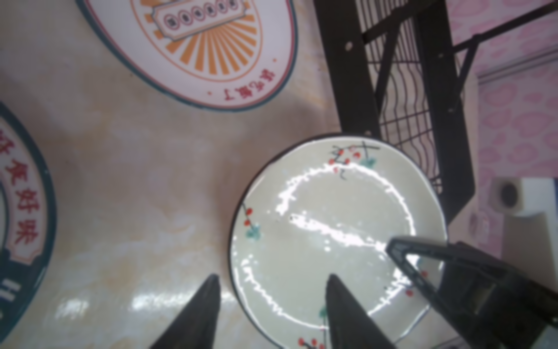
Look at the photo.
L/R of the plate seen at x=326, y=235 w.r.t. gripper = right
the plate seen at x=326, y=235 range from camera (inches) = 7.2
